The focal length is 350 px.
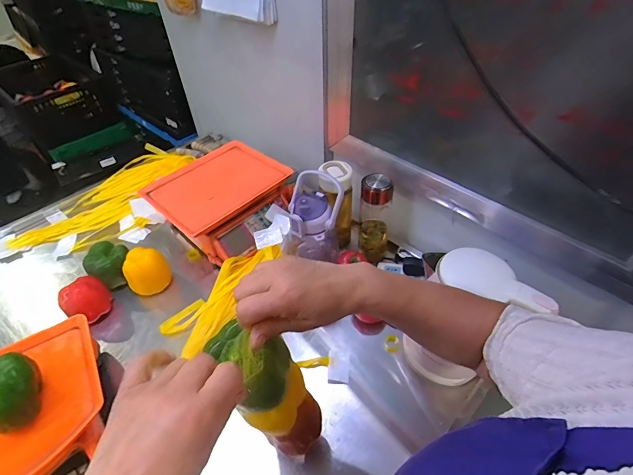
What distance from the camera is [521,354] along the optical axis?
1.047ft

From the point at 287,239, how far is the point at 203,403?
0.522m

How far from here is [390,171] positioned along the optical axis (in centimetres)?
74.3

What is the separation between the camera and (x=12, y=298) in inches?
30.79

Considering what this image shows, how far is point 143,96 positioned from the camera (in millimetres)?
1583

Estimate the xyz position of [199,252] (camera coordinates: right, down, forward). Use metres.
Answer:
(-0.288, 0.037, 0.856)

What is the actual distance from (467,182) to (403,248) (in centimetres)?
26.7

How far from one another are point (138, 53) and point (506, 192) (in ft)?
4.954

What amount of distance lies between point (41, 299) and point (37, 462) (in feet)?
1.457

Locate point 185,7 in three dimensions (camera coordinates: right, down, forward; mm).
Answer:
(-363, -638, 962)

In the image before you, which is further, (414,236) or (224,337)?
(414,236)

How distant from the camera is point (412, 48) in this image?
23.84 inches

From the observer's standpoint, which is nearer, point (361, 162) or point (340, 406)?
point (340, 406)

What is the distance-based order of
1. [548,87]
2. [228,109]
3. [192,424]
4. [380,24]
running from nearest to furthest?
[192,424] < [380,24] < [548,87] < [228,109]

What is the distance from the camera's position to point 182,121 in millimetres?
1435

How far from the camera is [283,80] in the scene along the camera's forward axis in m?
0.893

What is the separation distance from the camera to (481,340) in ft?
1.268

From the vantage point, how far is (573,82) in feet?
2.275

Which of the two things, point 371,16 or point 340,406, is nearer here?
point 340,406

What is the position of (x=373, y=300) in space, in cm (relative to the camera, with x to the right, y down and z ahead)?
(5.8, 6.4, 35.2)

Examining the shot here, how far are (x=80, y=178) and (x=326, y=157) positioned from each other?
1148 mm

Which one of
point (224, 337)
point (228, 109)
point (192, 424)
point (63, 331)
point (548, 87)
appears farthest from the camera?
point (228, 109)

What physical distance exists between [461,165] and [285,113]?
483mm
